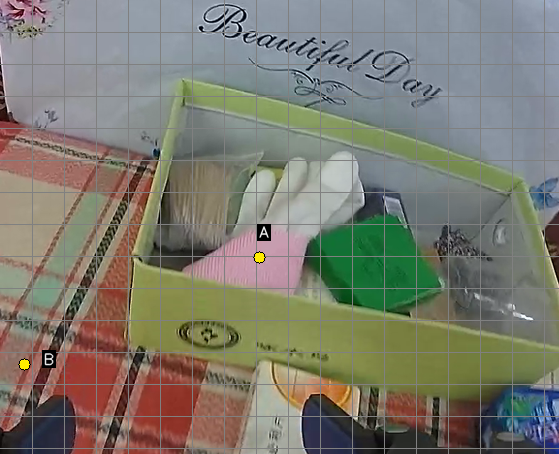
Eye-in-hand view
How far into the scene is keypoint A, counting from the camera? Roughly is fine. 29 centimeters.
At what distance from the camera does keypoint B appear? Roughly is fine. 28 centimeters.
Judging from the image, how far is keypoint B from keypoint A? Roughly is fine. 15 centimeters.
